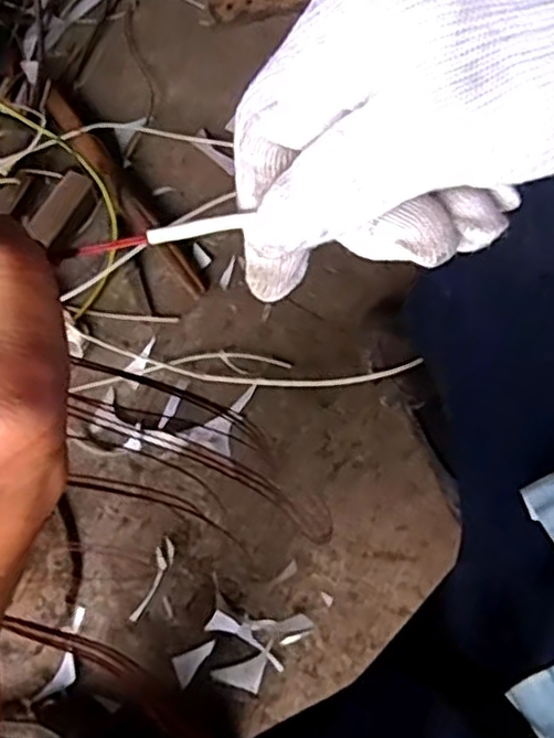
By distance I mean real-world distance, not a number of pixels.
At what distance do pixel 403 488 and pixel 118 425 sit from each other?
1.123 feet

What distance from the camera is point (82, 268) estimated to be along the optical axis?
0.964m

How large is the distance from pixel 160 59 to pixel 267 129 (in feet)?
3.160

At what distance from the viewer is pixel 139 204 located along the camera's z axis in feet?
3.197

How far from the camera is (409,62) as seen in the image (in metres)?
0.185

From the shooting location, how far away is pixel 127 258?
962 millimetres

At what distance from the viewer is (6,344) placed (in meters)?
0.194

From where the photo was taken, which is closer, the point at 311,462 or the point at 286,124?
the point at 286,124

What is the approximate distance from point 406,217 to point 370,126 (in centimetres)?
3.2

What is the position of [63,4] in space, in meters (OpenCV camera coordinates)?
(-0.340, -0.580, 1.136)

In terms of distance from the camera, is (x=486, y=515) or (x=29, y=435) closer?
(x=29, y=435)

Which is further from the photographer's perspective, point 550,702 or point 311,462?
point 311,462

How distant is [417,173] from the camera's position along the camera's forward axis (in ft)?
0.657

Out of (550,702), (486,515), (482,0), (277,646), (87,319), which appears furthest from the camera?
(87,319)

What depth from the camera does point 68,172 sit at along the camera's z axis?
38.11 inches

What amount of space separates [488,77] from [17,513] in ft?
0.552

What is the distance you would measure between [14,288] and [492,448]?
15.02 inches

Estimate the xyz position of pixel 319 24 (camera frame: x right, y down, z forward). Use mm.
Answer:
(12, -96, 199)

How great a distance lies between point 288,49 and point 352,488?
71.2 cm

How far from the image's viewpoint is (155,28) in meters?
1.093

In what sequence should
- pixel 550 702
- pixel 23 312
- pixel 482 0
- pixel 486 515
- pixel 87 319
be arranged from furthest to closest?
pixel 87 319, pixel 486 515, pixel 550 702, pixel 23 312, pixel 482 0

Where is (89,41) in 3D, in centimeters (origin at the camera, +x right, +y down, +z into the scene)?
(-28.7, -50.3, 110.0)

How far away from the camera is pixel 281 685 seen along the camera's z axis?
2.694ft
